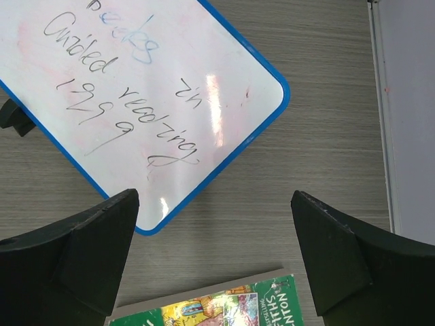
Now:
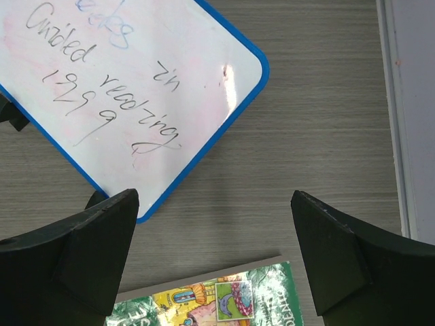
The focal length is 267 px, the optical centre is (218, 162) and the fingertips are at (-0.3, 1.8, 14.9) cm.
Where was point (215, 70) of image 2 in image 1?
[238, 91]
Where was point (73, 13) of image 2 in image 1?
[96, 25]
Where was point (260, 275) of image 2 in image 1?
[266, 287]
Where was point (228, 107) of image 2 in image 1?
[249, 127]
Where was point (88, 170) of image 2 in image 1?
[98, 179]
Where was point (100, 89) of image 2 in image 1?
[118, 100]
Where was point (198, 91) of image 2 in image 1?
[219, 110]
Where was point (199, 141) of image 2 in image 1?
[218, 157]
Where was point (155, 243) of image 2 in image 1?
[161, 255]
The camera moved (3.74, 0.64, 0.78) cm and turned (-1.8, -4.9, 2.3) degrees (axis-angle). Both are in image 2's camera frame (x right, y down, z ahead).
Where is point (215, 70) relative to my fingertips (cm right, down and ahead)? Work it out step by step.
In image 1: (238, 91)
Lens distortion: small
Without the rotation = (238, 91) rotated by (1.8, 4.9, -2.3) degrees = (258, 80)
Disparity in x = 258 - 215 = 43 px
Pixels from centre = 258 - 218 = 40 px
Depth = (focal length * move right - pixels from centre * move ahead) / disparity = (267 * 3.74 - 40 * 0.78) / 43 = (998.58 - 31.2) / 43 = 967.38 / 43 = 22.5 cm
Right of the camera = (x - centre x) * depth / focal length = (215 - 218) * 22.5 / 267 = -0.3 cm
Down from the camera = (y - centre y) * depth / focal length = (70 - 162) * 22.5 / 267 = -7.8 cm
From the fingertips = (right, down, depth) - fingertips = (-0.3, -7.8, 22.5) - (-0.3, 1.8, 14.9) = (0.0, -9.6, 7.6) cm
Between the fingers? no
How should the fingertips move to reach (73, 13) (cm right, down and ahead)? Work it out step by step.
In image 1: (96, 25)
Lens distortion: small
Without the rotation = (96, 25) rotated by (1.8, 4.9, -2.3) degrees = (116, 24)
Disparity in x = 116 - 73 = 43 px
Pixels from centre = 116 - 218 = -102 px
Depth = (focal length * move right - pixels from centre * move ahead) / disparity = (267 * 3.74 - (-102) * 0.78) / 43 = (998.58 - (-79.56)) / 43 = 1078.14 / 43 = 25.1 cm
Right of the camera ~ -13.8 cm
Down from the camera ~ -14.2 cm
From the fingertips = (right, down, depth) - fingertips = (-13.8, -14.2, 25.1) - (-0.3, 1.8, 14.9) = (-13.5, -16.0, 10.2) cm
Between the fingers? no
